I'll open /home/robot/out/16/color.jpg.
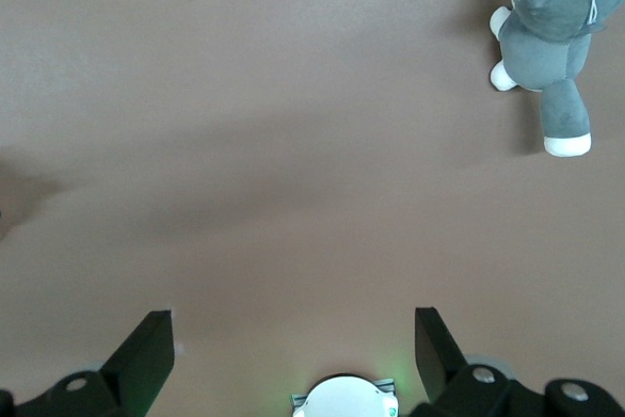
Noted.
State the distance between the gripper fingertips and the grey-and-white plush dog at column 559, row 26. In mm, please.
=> 440
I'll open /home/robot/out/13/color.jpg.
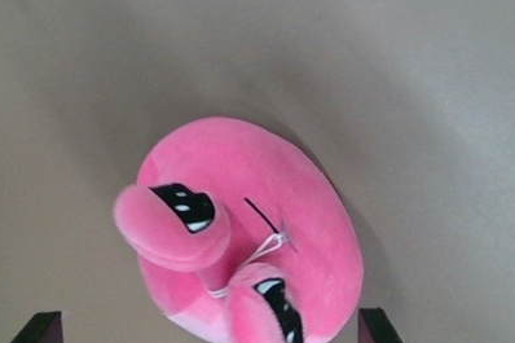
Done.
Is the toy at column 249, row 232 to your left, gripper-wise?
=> no
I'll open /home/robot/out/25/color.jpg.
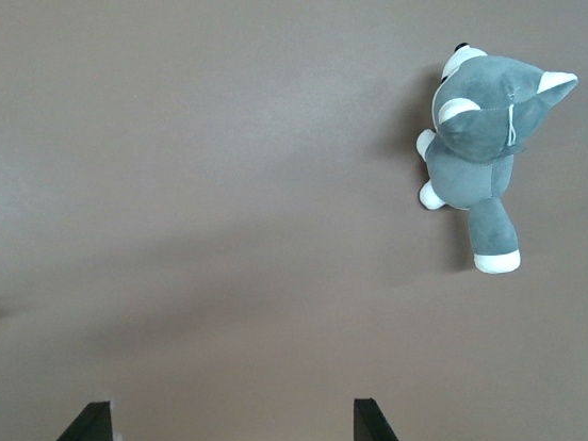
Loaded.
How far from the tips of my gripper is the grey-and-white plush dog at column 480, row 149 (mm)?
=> 432
